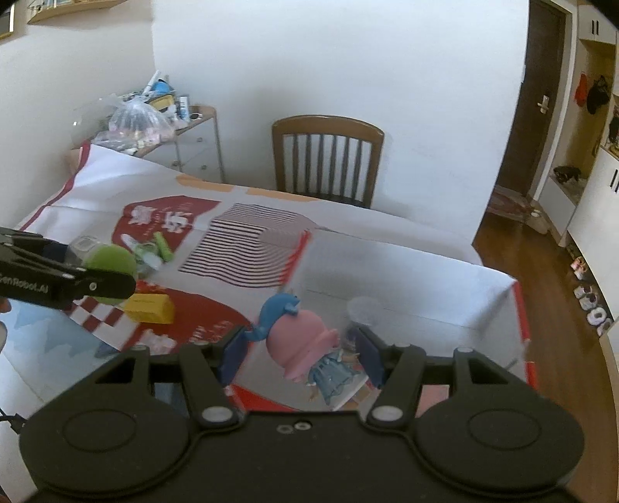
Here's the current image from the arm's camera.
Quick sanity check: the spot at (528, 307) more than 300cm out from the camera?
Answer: no
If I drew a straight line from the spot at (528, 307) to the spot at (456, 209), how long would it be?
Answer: About 84.3cm apart.
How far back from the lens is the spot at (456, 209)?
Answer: Around 117.5cm.
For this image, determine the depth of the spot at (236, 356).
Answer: Approximately 11.2cm.
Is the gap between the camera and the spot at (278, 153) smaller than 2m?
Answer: yes
